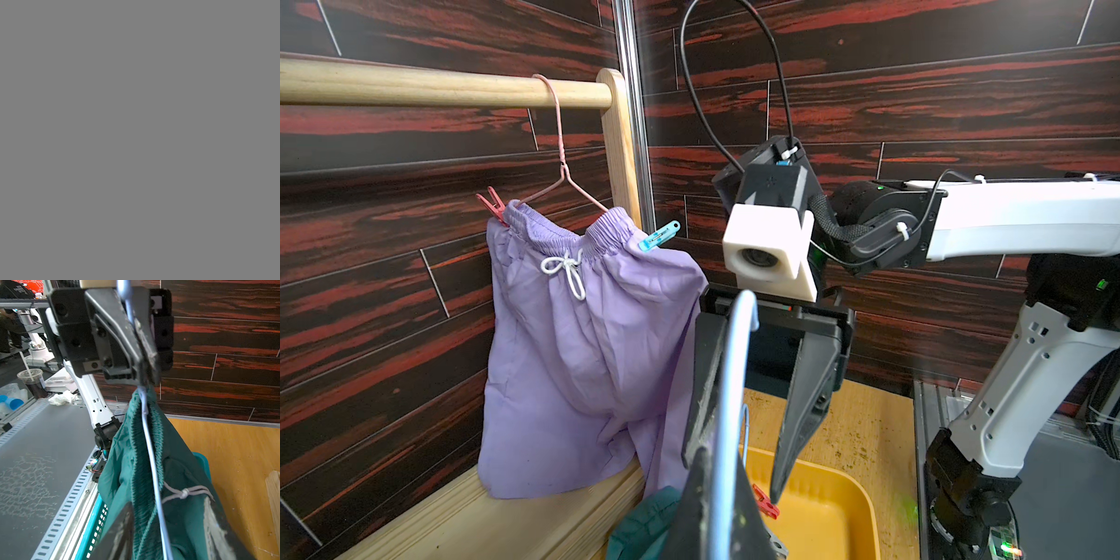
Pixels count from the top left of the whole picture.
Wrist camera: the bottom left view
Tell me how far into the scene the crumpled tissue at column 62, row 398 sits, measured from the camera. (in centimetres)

85.8 cm

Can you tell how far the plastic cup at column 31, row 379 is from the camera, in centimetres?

87.0 cm

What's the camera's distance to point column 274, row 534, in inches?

14.0 in

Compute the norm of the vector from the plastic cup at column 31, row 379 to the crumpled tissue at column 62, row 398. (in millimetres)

170 mm

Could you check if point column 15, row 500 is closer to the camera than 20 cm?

no

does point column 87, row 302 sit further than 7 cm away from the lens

yes

